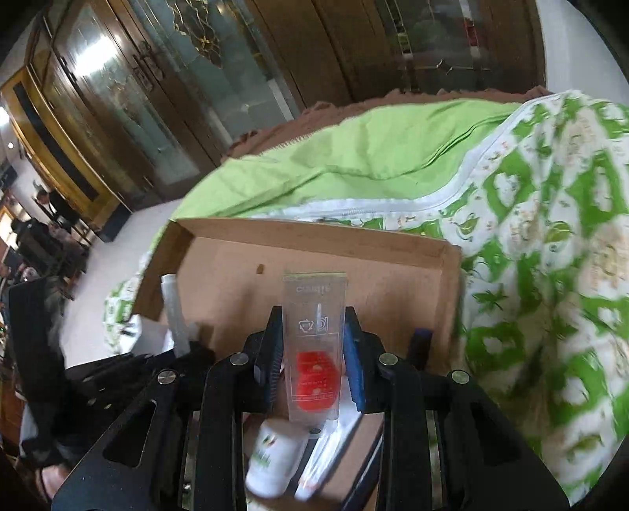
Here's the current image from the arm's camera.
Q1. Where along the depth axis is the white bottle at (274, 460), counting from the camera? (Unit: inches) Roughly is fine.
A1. ~4 in

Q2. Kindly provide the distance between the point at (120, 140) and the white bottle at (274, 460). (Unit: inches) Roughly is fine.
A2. ~81 in

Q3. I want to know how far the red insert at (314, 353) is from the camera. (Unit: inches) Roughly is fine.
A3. ~4 in

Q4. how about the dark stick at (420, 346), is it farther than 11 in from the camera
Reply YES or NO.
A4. NO

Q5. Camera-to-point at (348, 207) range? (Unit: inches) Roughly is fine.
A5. ~8 in

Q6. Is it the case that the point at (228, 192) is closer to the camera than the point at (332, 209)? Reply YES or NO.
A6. NO

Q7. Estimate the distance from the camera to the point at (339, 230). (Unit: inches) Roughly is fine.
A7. ~7 in

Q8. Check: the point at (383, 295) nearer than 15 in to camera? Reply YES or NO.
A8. YES

